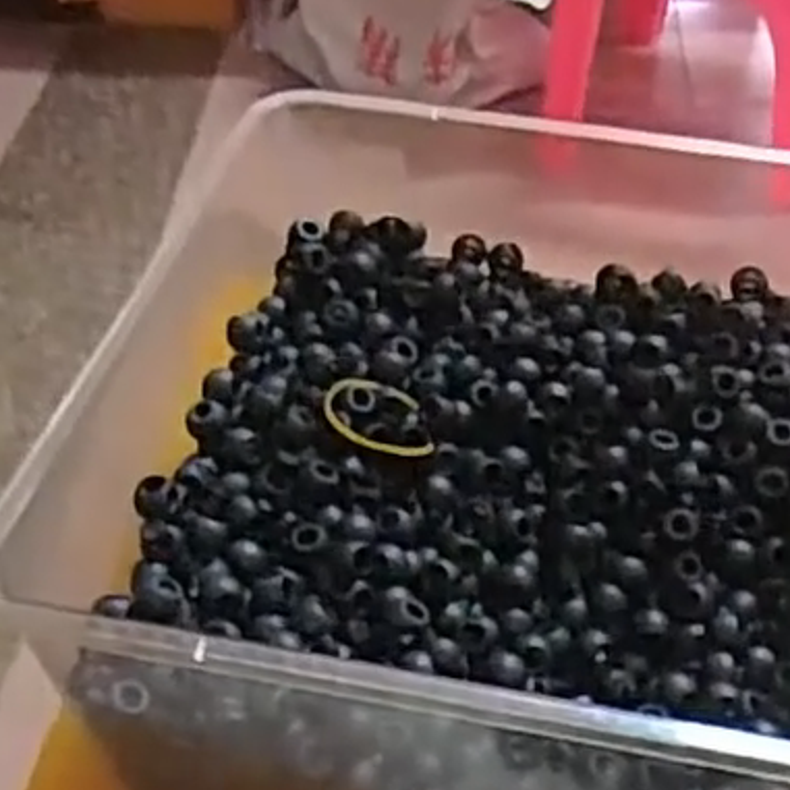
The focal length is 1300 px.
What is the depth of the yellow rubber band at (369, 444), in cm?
49.4
